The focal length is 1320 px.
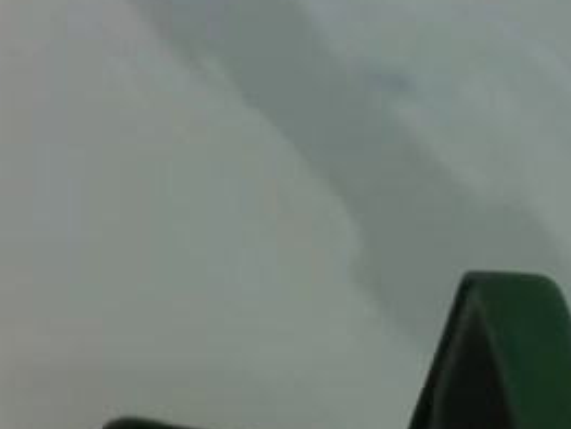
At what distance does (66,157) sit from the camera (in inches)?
13.31

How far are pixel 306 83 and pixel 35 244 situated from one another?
134 millimetres

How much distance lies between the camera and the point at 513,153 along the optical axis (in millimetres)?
457

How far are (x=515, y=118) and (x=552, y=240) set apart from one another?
61 millimetres

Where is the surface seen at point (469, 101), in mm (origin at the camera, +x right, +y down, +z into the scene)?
(65, -40, 467)

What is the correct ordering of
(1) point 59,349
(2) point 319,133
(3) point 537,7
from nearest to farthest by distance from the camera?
(1) point 59,349 → (2) point 319,133 → (3) point 537,7

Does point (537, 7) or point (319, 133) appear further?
point (537, 7)

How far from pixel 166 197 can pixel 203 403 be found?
0.215ft

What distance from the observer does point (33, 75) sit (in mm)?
353

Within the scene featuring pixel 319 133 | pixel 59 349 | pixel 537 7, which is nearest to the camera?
pixel 59 349

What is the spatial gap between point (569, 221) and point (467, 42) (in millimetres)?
87

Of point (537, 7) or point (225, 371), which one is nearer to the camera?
point (225, 371)

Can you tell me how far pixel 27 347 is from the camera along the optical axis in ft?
0.951

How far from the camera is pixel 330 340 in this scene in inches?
13.45

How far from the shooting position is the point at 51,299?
0.303 meters

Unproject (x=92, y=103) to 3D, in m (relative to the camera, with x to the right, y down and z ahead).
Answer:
(-0.051, -0.029, 0.358)

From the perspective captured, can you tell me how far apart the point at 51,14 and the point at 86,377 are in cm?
12.5

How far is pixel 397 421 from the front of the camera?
0.334 meters

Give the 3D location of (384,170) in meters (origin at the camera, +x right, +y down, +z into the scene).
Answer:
(0.031, -0.014, 0.409)

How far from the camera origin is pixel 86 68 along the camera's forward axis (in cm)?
36.7

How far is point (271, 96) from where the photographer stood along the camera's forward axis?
1.326ft

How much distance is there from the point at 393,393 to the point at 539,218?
0.122 metres

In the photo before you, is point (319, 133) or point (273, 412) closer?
point (273, 412)
